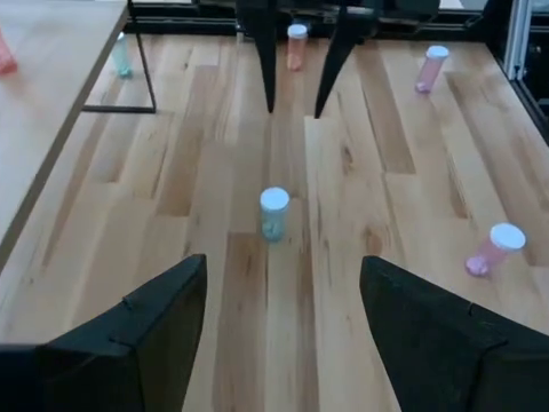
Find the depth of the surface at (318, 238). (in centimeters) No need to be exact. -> About 39 centimeters.
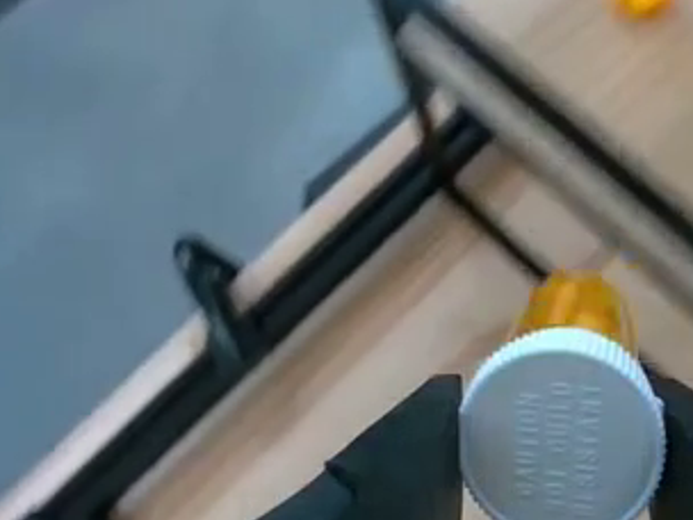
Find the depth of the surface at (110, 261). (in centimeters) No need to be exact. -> About 143 centimeters.
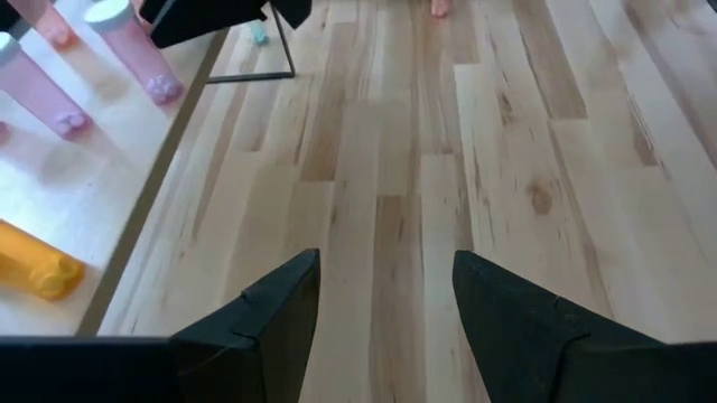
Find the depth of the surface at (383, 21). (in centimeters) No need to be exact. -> About 52 centimeters.
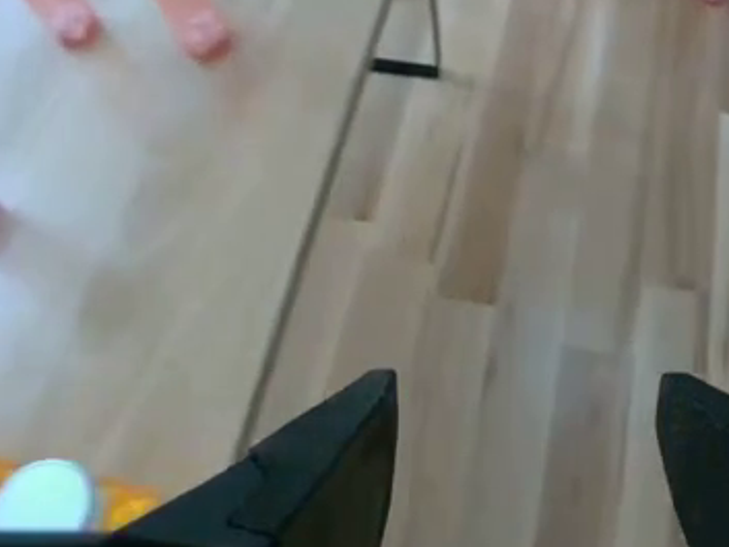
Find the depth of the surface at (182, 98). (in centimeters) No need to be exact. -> About 33 centimeters.
